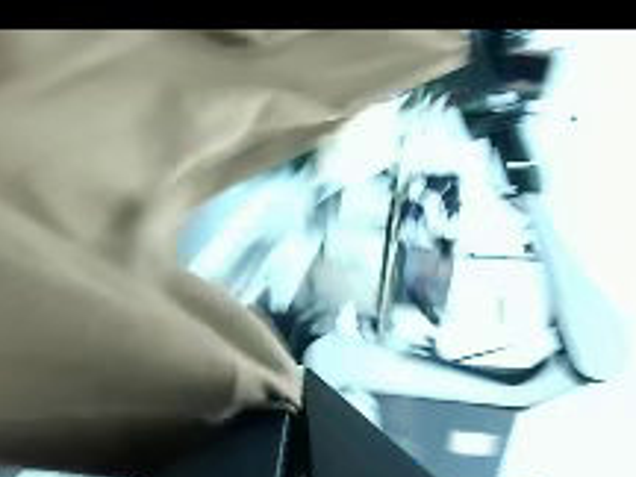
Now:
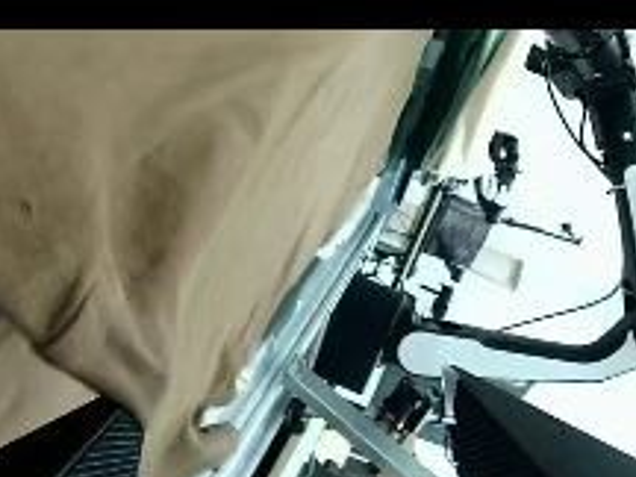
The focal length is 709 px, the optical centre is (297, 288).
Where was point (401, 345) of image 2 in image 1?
[311, 358]
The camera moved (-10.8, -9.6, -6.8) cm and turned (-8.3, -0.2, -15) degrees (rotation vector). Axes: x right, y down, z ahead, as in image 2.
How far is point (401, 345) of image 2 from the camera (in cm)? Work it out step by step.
In image 1: (311, 358)
Lens distortion: small
Without the rotation = (311, 358) rotated by (8.3, 0.2, 15) degrees = (308, 258)
Disparity in x = 308 - 401 = -93 px
Pixels from centre = 308 - 297 = 11 px
Depth = (focal length * move right - pixels from centre * move ahead) / disparity = (709 * (-10.8) - 11 * (-6.8)) / (-93) = (-7657.2 - (-74.8)) / (-93) = -7582.4 / (-93) = 81.5 cm
